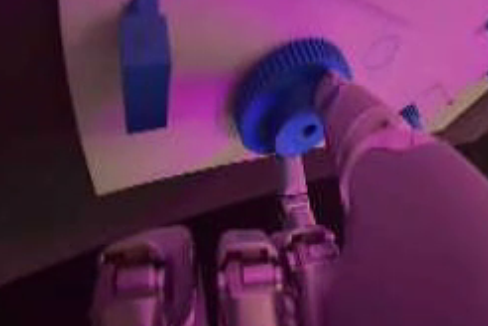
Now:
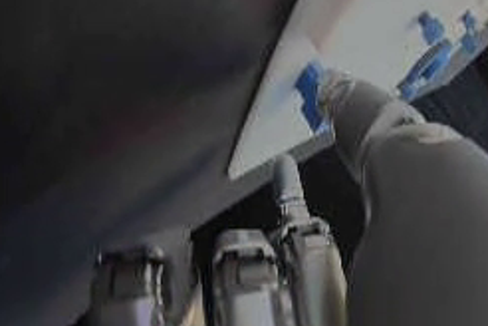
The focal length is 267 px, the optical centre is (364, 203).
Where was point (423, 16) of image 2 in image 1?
out of view
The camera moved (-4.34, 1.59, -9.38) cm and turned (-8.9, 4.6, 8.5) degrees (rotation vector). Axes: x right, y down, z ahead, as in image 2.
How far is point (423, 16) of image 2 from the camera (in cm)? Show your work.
In image 1: out of view, so can't triangulate
Depth by eye ≈ 14.1 cm
